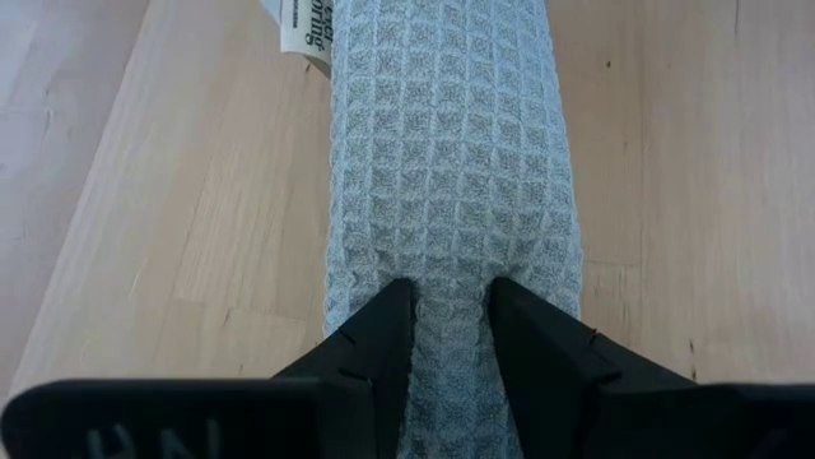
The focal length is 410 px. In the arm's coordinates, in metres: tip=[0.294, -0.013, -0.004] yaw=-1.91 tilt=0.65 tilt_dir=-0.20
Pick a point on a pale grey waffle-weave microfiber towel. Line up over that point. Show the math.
Pale grey waffle-weave microfiber towel: pixel (453, 216)
Spot straight below the gripper: (449, 305)
Error right in the picture ≈ 0.002 m
Error up in the picture ≈ 0.020 m
Picture right, in the arm's axes = (cos(yaw), sin(yaw)) = (cos(-1.91), sin(-1.91)) = (-0.333, -0.943)
Picture up, in the arm's axes = (-sin(yaw), cos(yaw)) = (0.943, -0.333)
Move = error right × picture right + error up × picture up = 0.002 × (-0.333, -0.943) + 0.020 × (0.943, -0.333) = (0.018, -0.009) m
New position = tip + move = (0.294, -0.013) + (0.018, -0.009) = (0.312, -0.022) m
Distance to move = √(0.018² + (-0.009)²) = 0.02012 m
Already lined up (within 0.02 m)? 0.02012 ≥ 0.02, so no
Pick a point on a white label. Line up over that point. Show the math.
White label: pixel (307, 32)
Spot straight below the gripper: (449, 305)
Error right in the picture ≈ -0.038 m
Error up in the picture ≈ 0.079 m
Picture right, in the arm's axes = (cos(yaw), sin(yaw)) = (cos(-1.91), sin(-1.91)) = (-0.333, -0.943)
Picture up, in the arm's axes = (-sin(yaw), cos(yaw)) = (0.943, -0.333)
Move = error right × picture right + error up × picture up = -0.038 × (-0.333, -0.943) + 0.079 × (0.943, -0.333) = (0.087, 0.010) m
New position = tip + move = (0.294, -0.013) + (0.087, 0.010) = (0.381, -0.003) m
Distance to move = √(0.087² + 0.010²) = 0.088 m
Already lined up (within 0.02 m)? 0.088 ≥ 0.02, so no
